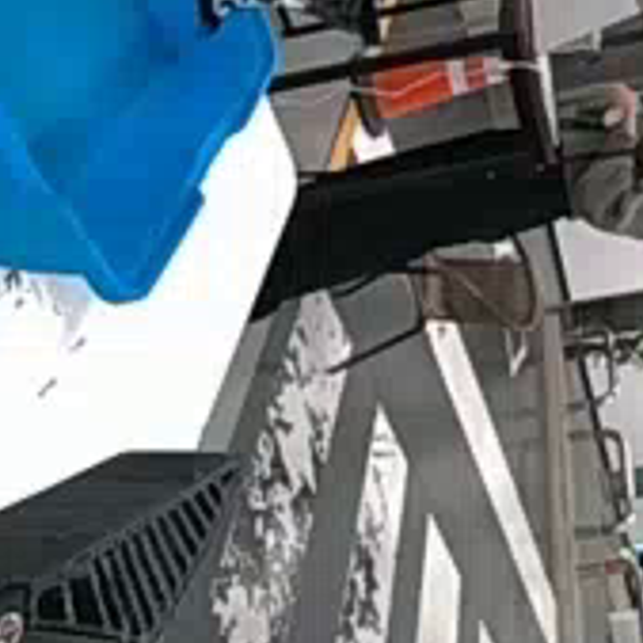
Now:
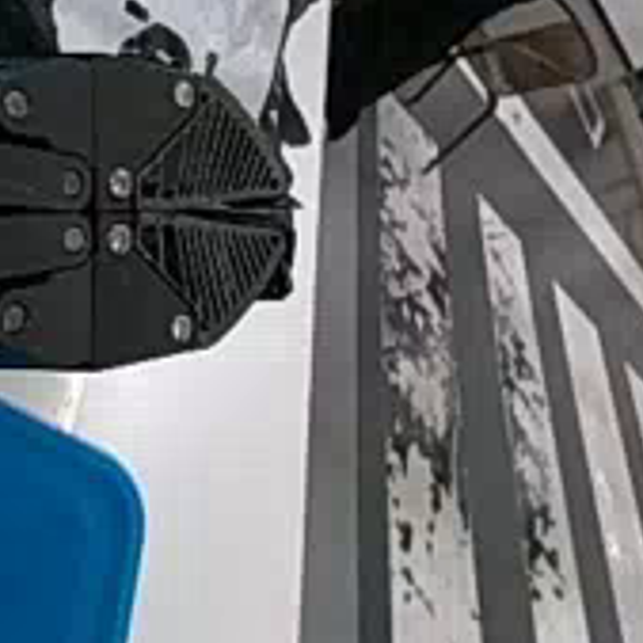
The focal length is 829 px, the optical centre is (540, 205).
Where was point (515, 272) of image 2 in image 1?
[392, 498]
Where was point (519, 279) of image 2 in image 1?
[394, 507]
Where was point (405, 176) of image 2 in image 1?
[308, 374]
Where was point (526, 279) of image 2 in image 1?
[402, 508]
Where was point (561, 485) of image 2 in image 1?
out of view
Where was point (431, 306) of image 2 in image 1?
[289, 524]
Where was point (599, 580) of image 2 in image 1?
out of view
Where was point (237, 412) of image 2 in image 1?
out of view
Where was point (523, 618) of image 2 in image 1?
out of view
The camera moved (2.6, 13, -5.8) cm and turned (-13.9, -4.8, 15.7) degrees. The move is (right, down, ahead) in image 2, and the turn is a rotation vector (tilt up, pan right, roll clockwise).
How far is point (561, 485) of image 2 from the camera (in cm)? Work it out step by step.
In image 1: out of view, so can't triangulate
Depth by eye ≈ 294.5 cm
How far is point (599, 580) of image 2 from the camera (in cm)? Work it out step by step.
In image 1: out of view, so can't triangulate
Depth by eye ≈ 288.8 cm
